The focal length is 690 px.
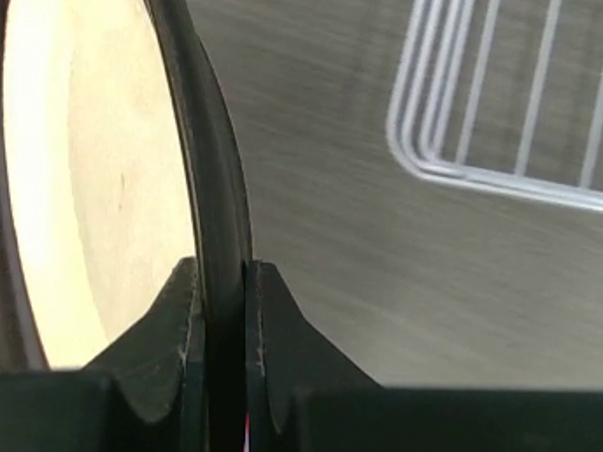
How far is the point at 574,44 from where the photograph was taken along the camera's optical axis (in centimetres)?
36.5

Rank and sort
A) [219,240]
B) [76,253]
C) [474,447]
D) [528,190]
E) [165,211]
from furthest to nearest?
1. [528,190]
2. [76,253]
3. [165,211]
4. [219,240]
5. [474,447]

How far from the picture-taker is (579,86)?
36.3 centimetres

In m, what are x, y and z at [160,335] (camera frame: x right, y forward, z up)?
(-0.020, 0.096, -0.015)

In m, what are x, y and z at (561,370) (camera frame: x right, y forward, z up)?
(0.129, 0.357, -0.072)

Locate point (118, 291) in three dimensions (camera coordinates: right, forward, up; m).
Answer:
(-0.054, 0.198, -0.019)

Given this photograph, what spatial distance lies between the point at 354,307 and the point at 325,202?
0.06 metres

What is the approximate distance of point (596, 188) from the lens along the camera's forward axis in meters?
0.36

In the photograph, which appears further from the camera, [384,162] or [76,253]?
[384,162]

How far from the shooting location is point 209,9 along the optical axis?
1.329 feet

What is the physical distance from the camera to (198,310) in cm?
10.9

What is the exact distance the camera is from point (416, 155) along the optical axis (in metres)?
0.38

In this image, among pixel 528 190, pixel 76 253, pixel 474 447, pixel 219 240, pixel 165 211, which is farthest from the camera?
pixel 528 190

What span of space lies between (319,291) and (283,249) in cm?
3.1

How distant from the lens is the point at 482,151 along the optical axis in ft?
1.22

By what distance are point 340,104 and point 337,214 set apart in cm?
6.2

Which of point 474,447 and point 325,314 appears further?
point 325,314

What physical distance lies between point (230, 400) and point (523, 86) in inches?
12.11

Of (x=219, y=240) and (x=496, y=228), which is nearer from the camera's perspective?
(x=219, y=240)

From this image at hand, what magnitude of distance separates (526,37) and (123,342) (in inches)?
13.09

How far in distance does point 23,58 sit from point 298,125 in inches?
7.61

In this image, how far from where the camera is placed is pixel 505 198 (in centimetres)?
36.7

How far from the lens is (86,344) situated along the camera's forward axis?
221 mm
